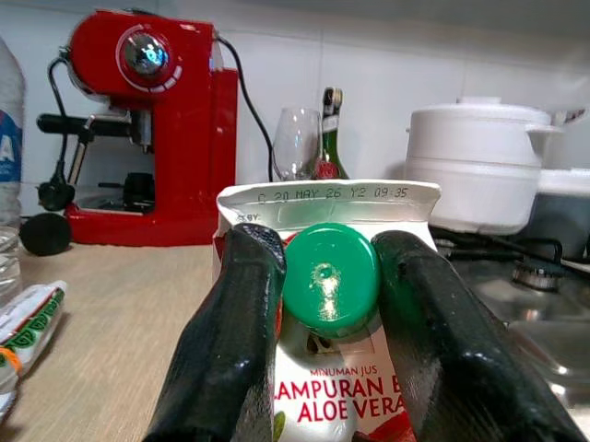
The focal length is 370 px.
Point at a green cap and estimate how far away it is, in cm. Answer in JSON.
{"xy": [330, 287], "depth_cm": 9.3}
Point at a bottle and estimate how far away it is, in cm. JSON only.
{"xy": [328, 168], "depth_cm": 58.0}
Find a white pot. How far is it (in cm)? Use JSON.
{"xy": [477, 147], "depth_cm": 47.8}
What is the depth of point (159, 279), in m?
0.345
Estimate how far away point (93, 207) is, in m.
0.506
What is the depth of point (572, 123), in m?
0.521
